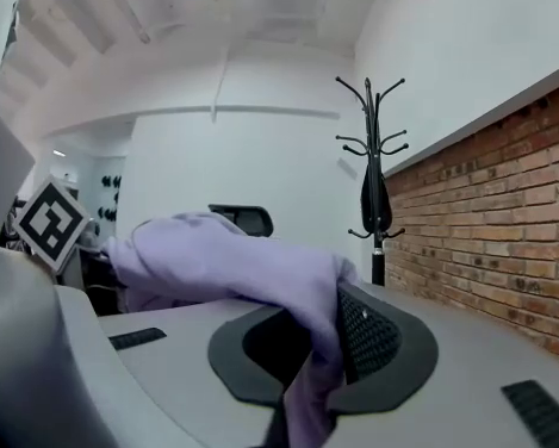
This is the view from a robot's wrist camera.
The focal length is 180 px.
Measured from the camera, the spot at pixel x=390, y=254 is 120.2 cm away.
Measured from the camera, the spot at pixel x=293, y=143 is 152.2 cm away.
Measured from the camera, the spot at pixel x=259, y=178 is 154.4 cm away.
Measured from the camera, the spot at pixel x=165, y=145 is 160.6 cm away.
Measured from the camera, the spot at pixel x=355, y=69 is 137.4 cm away.
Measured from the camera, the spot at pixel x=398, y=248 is 108.4 cm away.
